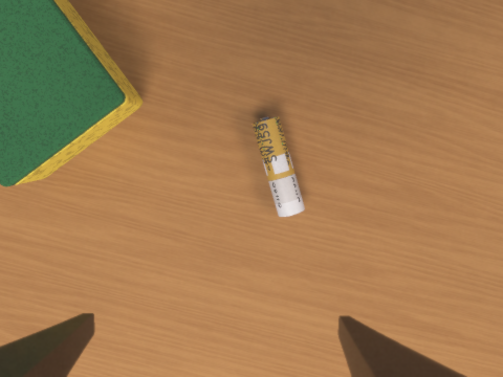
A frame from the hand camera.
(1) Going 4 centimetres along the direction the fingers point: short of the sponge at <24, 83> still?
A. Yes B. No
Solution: A.
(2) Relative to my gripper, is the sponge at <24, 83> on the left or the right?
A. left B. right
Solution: A.
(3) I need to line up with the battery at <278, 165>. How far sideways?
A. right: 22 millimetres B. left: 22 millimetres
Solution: A.
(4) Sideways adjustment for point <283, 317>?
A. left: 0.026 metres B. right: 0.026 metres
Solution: B.
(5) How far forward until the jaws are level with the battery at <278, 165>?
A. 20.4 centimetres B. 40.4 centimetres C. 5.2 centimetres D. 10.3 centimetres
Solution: D.
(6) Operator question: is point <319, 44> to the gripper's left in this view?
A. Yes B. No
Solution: B.
